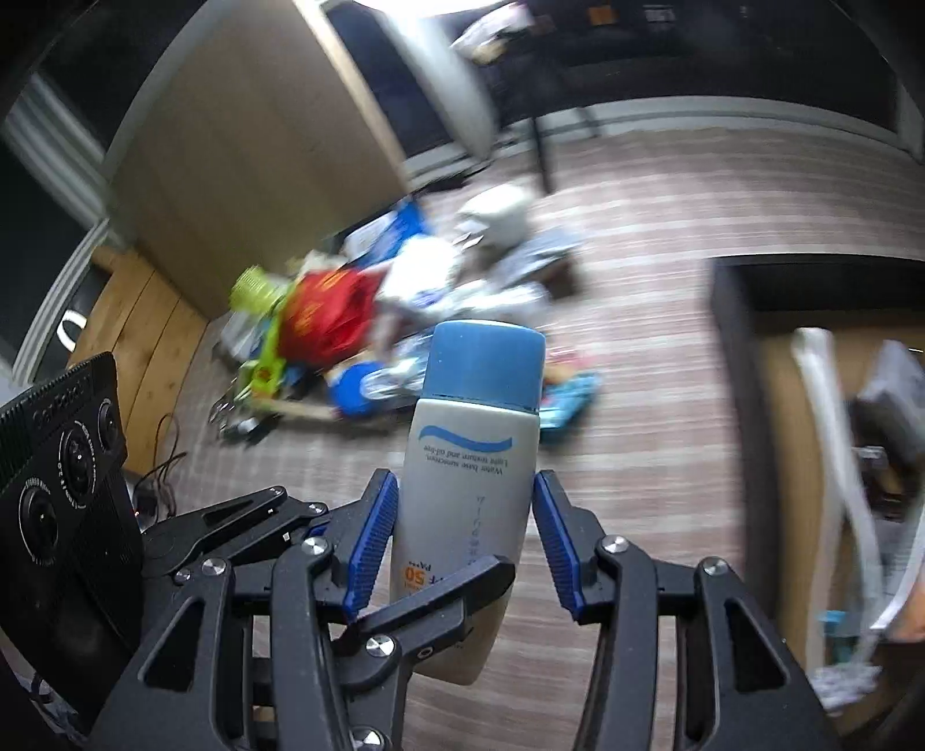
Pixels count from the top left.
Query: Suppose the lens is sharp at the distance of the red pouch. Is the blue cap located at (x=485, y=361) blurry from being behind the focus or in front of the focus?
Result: in front of the focus
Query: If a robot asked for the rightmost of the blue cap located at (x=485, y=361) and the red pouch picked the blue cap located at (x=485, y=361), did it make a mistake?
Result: no
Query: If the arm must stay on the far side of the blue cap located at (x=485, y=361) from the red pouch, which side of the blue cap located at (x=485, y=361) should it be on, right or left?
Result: right
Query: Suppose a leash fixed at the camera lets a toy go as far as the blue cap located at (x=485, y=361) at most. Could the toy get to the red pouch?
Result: no
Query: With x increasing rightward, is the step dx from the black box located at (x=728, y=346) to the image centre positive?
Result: no
